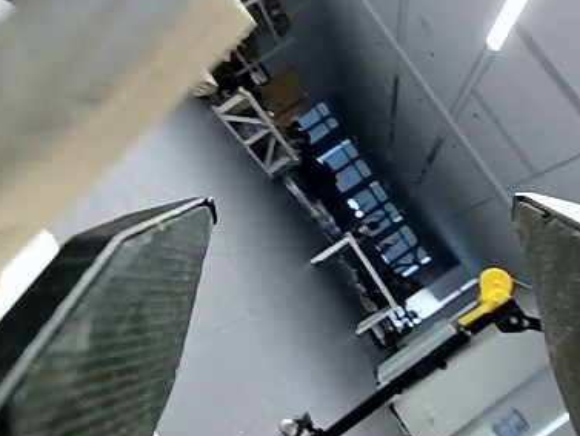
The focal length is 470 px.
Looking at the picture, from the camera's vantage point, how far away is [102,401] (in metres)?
0.070

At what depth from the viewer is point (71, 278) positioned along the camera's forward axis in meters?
0.066

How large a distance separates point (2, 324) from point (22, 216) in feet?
0.169

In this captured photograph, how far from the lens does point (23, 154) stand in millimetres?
93

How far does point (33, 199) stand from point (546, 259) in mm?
103

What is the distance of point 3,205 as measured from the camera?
0.098 metres

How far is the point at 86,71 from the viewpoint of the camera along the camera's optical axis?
9.3 cm

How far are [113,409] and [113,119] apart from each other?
5.8cm

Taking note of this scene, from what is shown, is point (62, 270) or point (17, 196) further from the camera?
point (17, 196)

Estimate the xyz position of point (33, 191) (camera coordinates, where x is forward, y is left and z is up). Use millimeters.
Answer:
(102, 51, 6)

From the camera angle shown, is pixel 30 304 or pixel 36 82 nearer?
pixel 30 304

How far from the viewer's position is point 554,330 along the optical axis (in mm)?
81

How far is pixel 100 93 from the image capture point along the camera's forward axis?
9.4 centimetres

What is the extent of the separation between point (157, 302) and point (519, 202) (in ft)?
0.244

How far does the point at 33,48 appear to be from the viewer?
92mm

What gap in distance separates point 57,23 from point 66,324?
61 millimetres

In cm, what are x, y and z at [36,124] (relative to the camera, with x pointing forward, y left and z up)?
(9.2, 4.7, 1.8)

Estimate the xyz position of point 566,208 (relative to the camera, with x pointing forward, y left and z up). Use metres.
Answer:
(0.075, -0.048, 0.001)

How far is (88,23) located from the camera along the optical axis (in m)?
0.094
